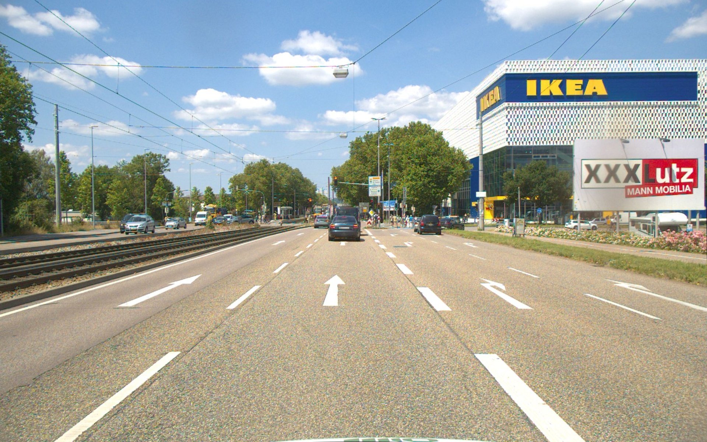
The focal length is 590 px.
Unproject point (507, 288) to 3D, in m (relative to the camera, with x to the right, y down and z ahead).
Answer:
(3.12, 1.42, 12.47)

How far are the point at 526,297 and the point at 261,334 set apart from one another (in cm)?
556

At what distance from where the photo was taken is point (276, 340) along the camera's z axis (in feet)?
23.5

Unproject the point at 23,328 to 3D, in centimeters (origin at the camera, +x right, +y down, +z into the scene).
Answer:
(-454, 143, 805)

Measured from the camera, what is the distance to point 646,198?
121 feet

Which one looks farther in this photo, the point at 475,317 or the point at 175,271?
the point at 175,271

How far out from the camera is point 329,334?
753 cm

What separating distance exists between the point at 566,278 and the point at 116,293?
1045 centimetres

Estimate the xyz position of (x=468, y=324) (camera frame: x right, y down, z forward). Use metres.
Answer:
(1.51, 1.41, 8.22)

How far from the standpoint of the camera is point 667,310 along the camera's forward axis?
9.85 metres

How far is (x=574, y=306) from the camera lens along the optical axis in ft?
33.1

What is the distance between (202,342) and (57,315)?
335 centimetres

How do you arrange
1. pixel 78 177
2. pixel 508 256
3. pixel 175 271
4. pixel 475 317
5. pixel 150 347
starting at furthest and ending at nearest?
pixel 78 177 → pixel 508 256 → pixel 175 271 → pixel 475 317 → pixel 150 347

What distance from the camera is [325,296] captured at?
10.9 meters

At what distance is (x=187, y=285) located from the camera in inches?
503

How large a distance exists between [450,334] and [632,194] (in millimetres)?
33490

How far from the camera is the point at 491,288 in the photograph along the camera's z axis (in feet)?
40.8

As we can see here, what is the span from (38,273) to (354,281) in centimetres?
895

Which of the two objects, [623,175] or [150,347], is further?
[623,175]

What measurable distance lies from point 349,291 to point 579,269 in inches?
342

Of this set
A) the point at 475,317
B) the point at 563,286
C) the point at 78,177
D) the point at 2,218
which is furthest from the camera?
the point at 78,177

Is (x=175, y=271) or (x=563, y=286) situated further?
(x=175, y=271)

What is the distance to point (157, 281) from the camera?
13.5 m
